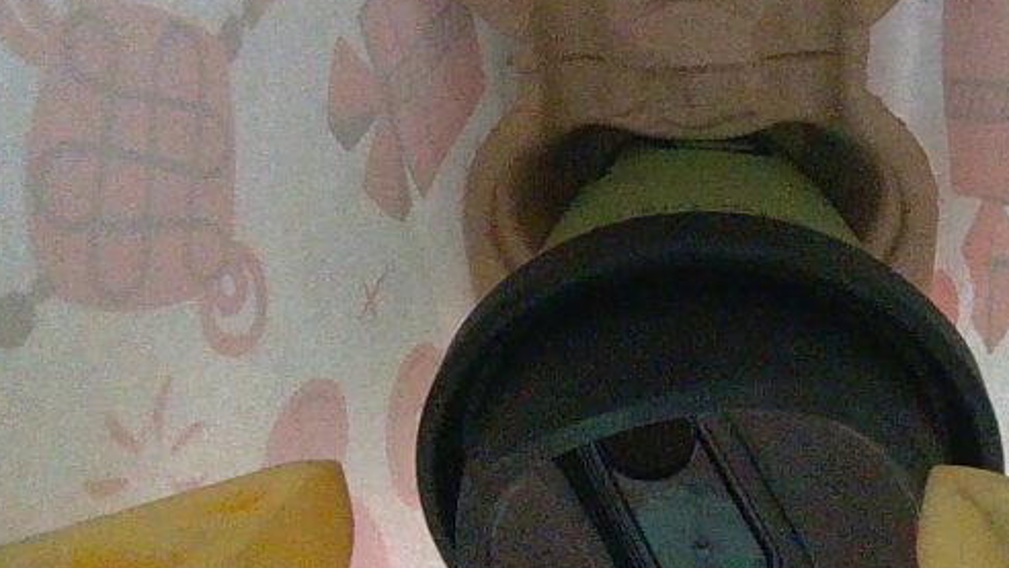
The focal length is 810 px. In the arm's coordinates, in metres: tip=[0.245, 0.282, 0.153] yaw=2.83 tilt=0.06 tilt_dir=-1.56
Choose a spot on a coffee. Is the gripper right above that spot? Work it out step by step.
Coffee: at (702, 421)
Spot straight below the gripper: (637, 503)
Gap right in the image: about 0.007 m
Gap up in the image: about 0.014 m
Image right, in the arm's axes = (cos(yaw), sin(yaw)) = (cos(2.83), sin(2.83)) = (-0.952, 0.307)
Image up, in the arm's axes = (-sin(yaw), cos(yaw)) = (-0.307, -0.952)
Move = gap right * image right + gap up * image up = 0.007 * (-0.952, 0.307) + 0.014 * (-0.307, -0.952) = (-0.011, -0.011) m
Target = tip + move = (0.245, 0.282) + (-0.011, -0.011) = (0.234, 0.271) m
Length of the move = sqrt((-0.011)^2 + (-0.011)^2) = 0.016 m
Lined up (within 0.02 m)? 0.016 < 0.02, so yes
